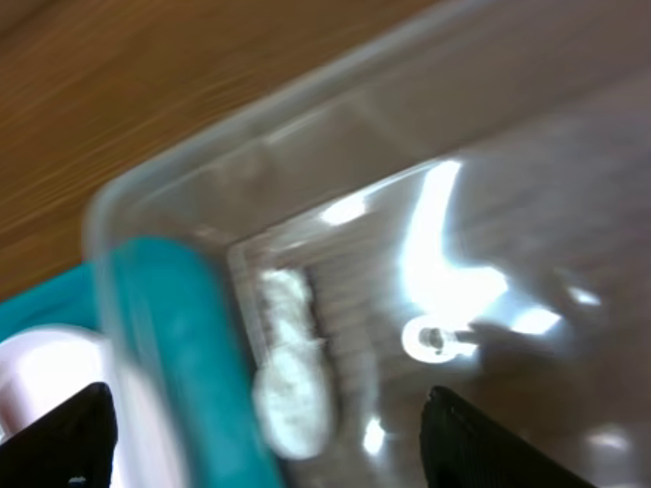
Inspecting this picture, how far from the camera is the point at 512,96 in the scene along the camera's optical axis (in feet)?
0.768

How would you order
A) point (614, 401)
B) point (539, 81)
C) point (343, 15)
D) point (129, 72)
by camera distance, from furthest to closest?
point (129, 72), point (343, 15), point (539, 81), point (614, 401)

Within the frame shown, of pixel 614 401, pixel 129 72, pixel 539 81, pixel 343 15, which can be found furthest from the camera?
pixel 129 72

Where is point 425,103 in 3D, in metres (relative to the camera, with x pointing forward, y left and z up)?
(0.216, -0.043, 0.062)

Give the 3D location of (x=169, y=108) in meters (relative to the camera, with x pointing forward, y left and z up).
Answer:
(0.291, 0.099, 0.086)

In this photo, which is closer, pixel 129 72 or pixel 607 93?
pixel 607 93

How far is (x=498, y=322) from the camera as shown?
22.3 cm

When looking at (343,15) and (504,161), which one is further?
(343,15)

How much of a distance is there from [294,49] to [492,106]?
0.114 metres

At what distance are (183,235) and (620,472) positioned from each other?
0.207 m

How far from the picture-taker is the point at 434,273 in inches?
9.17

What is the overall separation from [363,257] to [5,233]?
0.840 feet

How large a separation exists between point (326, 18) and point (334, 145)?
100 mm

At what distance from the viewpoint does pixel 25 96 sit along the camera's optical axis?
32.7 centimetres

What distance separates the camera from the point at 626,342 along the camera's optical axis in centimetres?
21.1

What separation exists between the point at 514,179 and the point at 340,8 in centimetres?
13.6

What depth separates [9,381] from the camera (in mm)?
285

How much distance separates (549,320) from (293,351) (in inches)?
4.39

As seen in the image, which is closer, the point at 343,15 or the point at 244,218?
the point at 244,218

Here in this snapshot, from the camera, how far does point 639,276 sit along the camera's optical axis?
213mm

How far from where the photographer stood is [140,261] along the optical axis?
272 mm

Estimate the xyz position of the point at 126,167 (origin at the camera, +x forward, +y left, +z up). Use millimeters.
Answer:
(293, 128, 49)

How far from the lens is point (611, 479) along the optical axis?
0.205 meters
